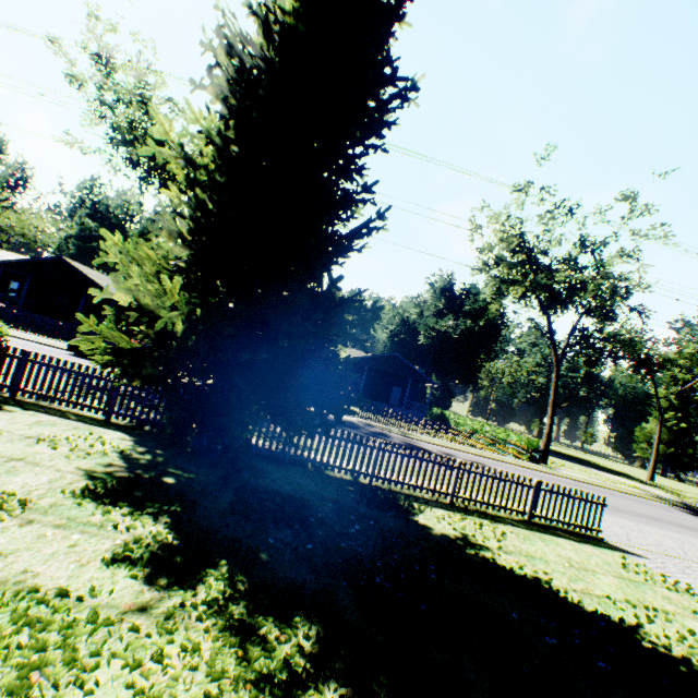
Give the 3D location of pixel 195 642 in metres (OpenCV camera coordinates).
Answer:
(-1.46, 2.81, 3.33)

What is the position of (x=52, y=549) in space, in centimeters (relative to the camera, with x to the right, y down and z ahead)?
(-347, 235, 409)

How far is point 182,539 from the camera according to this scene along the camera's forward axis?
16.1ft

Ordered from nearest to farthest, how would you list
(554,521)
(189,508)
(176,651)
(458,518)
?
1. (176,651)
2. (189,508)
3. (458,518)
4. (554,521)

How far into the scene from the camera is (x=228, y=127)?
24.8 feet

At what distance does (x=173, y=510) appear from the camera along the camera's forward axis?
18.3 ft

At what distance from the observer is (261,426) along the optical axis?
10.0 m

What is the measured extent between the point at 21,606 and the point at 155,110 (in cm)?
832

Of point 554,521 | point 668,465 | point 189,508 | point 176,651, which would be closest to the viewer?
point 176,651

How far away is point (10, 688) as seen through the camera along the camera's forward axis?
251 cm

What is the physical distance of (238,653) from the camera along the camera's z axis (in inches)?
129

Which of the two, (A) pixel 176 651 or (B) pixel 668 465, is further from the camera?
(B) pixel 668 465

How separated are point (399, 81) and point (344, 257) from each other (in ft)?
15.3

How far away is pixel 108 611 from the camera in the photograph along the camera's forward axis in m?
3.44

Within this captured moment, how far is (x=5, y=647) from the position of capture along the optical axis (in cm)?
282

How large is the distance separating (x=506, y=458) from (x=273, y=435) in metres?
21.1

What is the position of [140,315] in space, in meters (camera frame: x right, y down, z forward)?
(-3.81, -0.61, 6.37)

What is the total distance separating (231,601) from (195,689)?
112 centimetres

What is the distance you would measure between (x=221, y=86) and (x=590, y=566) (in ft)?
46.4

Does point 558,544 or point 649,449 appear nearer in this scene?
point 558,544

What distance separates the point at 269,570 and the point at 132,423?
7.05 metres

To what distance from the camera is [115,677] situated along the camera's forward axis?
283 cm

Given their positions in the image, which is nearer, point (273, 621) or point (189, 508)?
point (273, 621)
